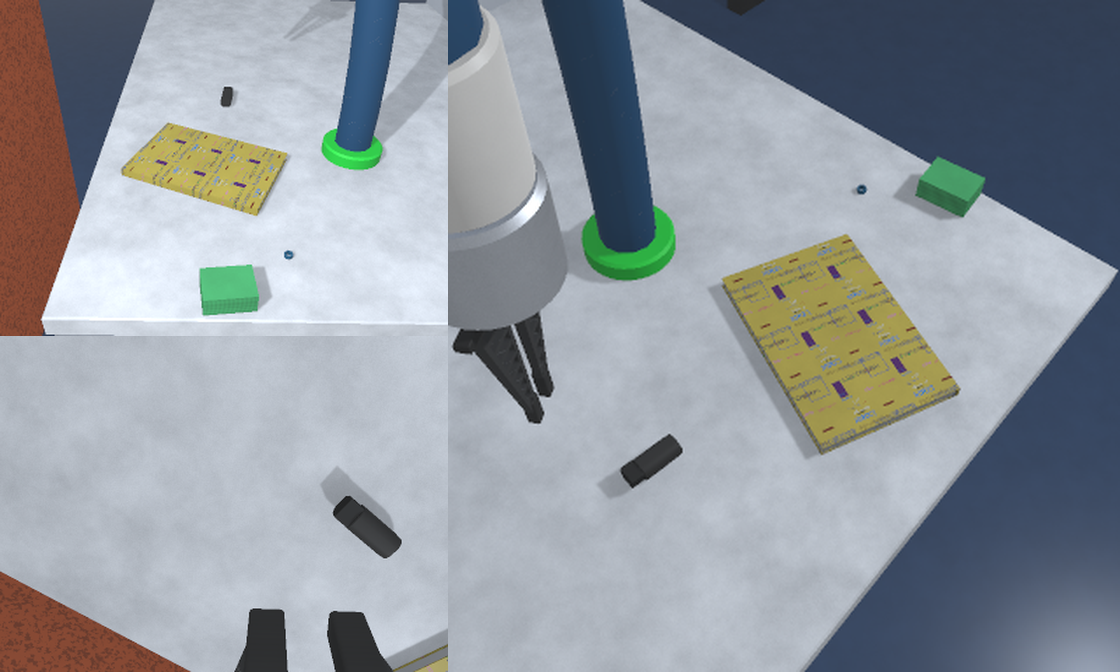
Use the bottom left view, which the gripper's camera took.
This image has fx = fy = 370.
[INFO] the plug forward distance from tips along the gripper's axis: 0.163 m
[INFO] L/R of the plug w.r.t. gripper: Right
